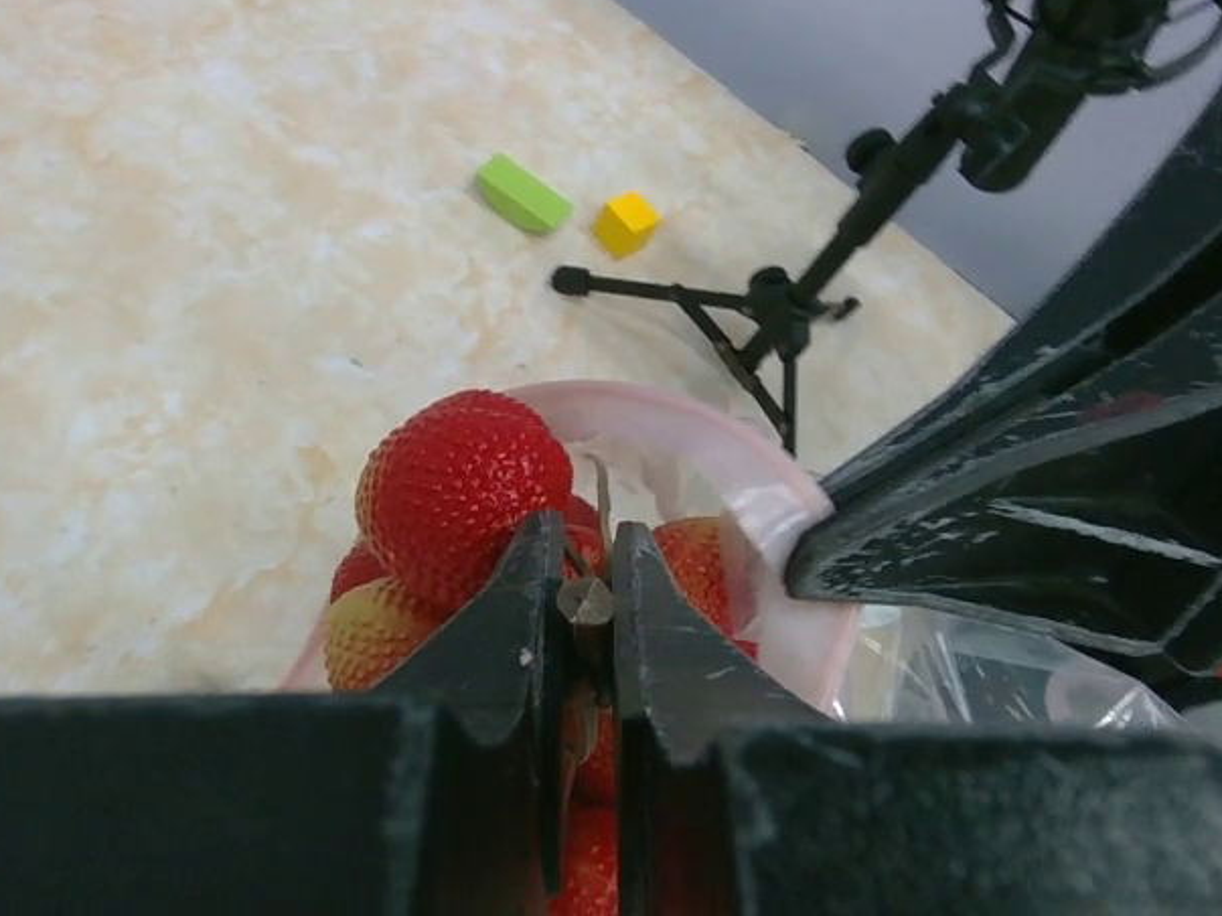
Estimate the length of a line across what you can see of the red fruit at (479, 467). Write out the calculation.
True size ≈ 3.7 cm
Edge pixels: (384, 560), (536, 414)
Size in pixels = √((536 - 384)² + (560 - 414)²) = 211 px
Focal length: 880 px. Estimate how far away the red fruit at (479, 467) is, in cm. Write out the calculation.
Depth = focal length · true size / size in pixels = 880 · 3.7 / 211 = 15.4 cm
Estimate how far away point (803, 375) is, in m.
0.52
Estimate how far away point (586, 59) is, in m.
0.60
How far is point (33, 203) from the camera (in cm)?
40.2
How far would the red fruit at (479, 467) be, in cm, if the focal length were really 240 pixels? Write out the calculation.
Depth = focal length · true size / size in pixels = 240 · 3.7 / 211 = 4.2 cm
